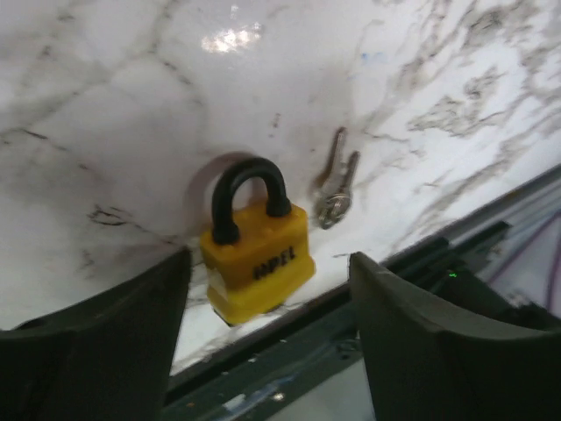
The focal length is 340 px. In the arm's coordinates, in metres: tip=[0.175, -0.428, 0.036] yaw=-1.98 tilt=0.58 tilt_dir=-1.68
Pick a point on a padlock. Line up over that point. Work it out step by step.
Padlock: pixel (256, 252)
Spot straight below the gripper: (268, 257)
Error right in the picture ~ -0.009 m
Error up in the picture ~ 0.015 m
Picture right, in the arm's axes = (cos(yaw), sin(yaw)) = (cos(-1.98), sin(-1.98)) = (-0.398, -0.917)
Picture up, in the arm's axes = (-sin(yaw), cos(yaw)) = (0.917, -0.398)
Move = error right * picture right + error up * picture up = -0.009 * (-0.398, -0.917) + 0.015 * (0.917, -0.398) = (0.017, 0.002) m
Goal = tip + move = (0.175, -0.428) + (0.017, 0.002) = (0.192, -0.426) m
Length of the move = sqrt(0.017**2 + 0.002**2) = 0.017 m
Lined up to begin with (within 0.02 m)? 0.017 < 0.02, so yes
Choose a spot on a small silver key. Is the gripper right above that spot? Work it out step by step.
Small silver key: pixel (337, 203)
Spot straight below the gripper: (268, 257)
Error right in the picture ~ 0.050 m
Error up in the picture ~ -0.002 m
Picture right, in the arm's axes = (cos(yaw), sin(yaw)) = (cos(-1.98), sin(-1.98)) = (-0.398, -0.917)
Picture up, in the arm's axes = (-sin(yaw), cos(yaw)) = (0.917, -0.398)
Move = error right * picture right + error up * picture up = 0.050 * (-0.398, -0.917) + (-0.002) * (0.917, -0.398) = (-0.022, -0.045) m
Goal = tip + move = (0.175, -0.428) + (-0.022, -0.045) = (0.153, -0.473) m
Length of the move = sqrt((-0.022)**2 + (-0.045)**2) = 0.050 m
Lined up (within 0.02 m)? 0.050 >= 0.02, so no
